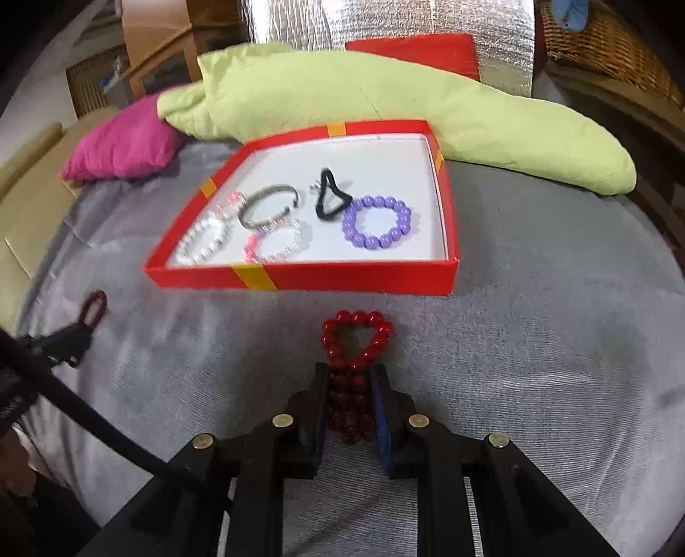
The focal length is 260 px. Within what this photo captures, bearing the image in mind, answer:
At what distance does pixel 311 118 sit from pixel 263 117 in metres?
0.076

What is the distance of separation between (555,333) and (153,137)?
688mm

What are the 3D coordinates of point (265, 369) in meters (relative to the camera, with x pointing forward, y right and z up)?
(0.145, -0.047, -0.039)

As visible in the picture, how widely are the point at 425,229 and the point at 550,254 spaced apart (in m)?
0.118

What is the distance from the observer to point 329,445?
0.116m

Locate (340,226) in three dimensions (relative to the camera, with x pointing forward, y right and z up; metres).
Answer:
(0.204, -0.005, 0.061)

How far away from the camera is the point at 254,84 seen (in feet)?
0.907

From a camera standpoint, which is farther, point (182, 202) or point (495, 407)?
point (182, 202)

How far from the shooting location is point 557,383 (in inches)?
4.45

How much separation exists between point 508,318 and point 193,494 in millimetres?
177

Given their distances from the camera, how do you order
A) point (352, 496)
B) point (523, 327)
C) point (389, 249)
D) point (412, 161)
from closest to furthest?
point (352, 496), point (523, 327), point (389, 249), point (412, 161)

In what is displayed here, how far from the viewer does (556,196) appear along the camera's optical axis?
9.10 inches

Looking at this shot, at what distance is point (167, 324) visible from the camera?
0.581 ft

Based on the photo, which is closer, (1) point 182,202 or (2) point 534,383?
(2) point 534,383

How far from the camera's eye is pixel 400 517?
9.0 cm

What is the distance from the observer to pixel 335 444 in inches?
4.57

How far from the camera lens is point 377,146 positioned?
28.9 cm
